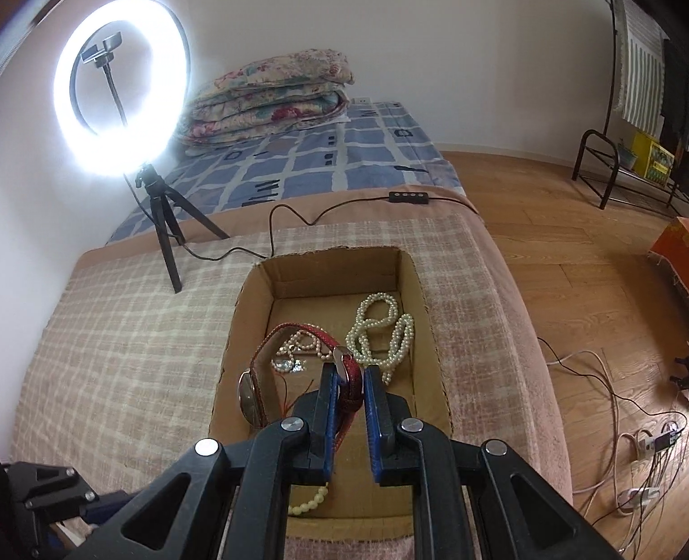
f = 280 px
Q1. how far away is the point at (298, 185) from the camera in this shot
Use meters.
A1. 0.594 m.

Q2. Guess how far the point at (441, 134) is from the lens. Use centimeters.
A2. 136.4 cm.

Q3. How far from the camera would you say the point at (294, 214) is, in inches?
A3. 18.7 in.

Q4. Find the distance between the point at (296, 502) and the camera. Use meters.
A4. 0.172 m.

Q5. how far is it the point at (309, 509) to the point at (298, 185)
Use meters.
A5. 0.589 m.

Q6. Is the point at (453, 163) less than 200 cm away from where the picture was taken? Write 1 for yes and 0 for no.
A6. 1

